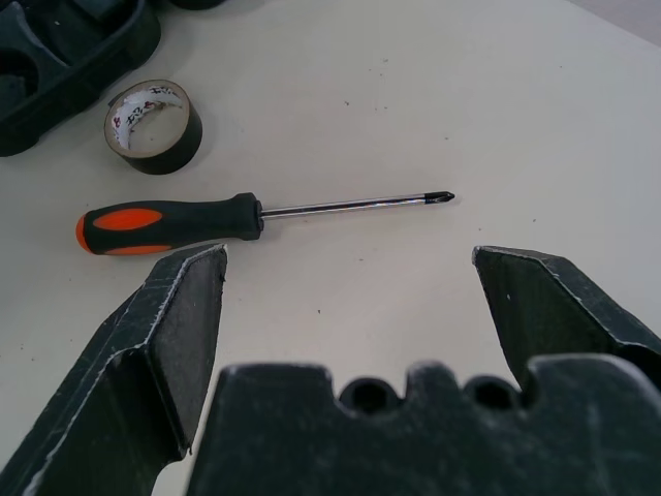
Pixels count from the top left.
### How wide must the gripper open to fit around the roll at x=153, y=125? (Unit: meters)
0.049

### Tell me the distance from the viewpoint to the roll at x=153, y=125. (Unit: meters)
0.235

